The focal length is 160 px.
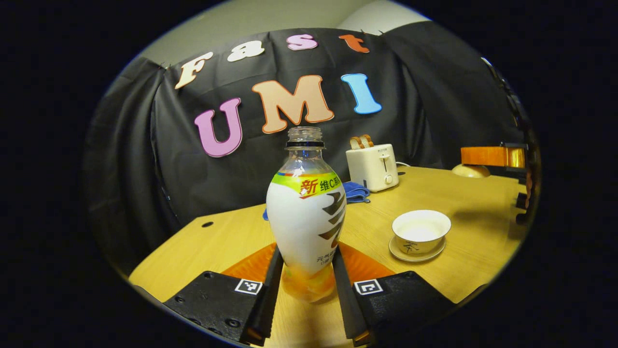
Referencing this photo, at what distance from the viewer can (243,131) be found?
65.6cm

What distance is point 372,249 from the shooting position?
206 mm

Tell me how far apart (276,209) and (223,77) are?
0.937 meters

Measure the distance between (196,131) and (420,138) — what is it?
127.5cm

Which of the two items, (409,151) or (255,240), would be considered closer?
(255,240)

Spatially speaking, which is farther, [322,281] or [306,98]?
[306,98]

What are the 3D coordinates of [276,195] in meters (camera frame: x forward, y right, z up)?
(0.095, -0.020, -0.013)

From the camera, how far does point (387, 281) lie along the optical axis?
0.059 m

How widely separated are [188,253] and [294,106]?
76.6 cm

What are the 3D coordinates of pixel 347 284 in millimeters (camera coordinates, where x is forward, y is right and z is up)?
(68, 24, -73)

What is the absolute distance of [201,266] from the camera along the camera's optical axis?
21.4 centimetres

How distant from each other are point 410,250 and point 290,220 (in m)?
0.160

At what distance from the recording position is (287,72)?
0.629 metres

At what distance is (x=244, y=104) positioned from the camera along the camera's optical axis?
2.086 ft

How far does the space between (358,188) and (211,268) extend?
0.478 metres

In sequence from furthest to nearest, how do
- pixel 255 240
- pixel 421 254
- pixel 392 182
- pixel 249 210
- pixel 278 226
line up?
pixel 249 210
pixel 392 182
pixel 255 240
pixel 421 254
pixel 278 226

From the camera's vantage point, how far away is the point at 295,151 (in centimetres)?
10.4

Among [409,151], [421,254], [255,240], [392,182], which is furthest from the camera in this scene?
[409,151]

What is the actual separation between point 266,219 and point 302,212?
0.404 metres

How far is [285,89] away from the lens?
0.641 meters

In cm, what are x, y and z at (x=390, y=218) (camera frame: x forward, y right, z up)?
(28.3, 17.4, -9.9)

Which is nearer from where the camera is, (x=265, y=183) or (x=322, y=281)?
(x=322, y=281)

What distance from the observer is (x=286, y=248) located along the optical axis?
10.1 centimetres
